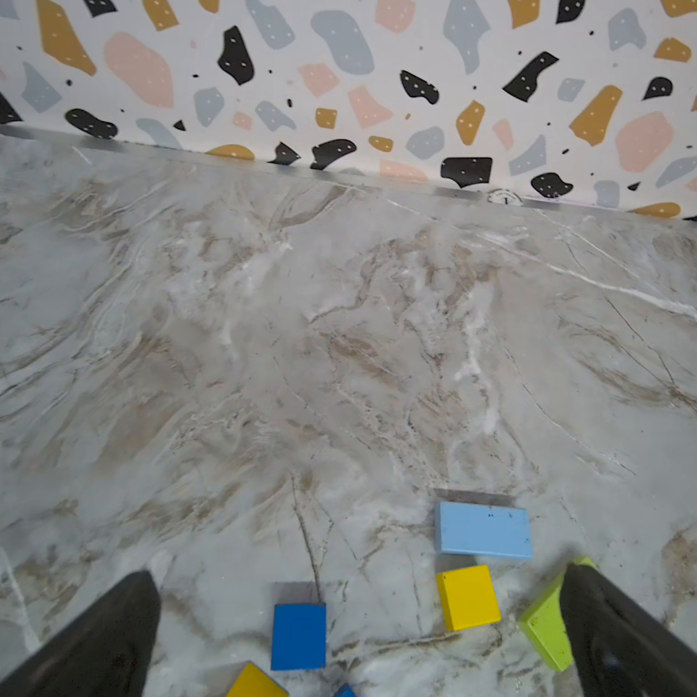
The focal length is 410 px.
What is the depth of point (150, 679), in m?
0.226
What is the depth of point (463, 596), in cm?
25.0
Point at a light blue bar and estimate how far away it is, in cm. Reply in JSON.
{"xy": [473, 529], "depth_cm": 26.9}
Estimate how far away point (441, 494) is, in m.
0.292
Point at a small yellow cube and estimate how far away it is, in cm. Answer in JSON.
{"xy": [464, 585], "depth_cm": 25.3}
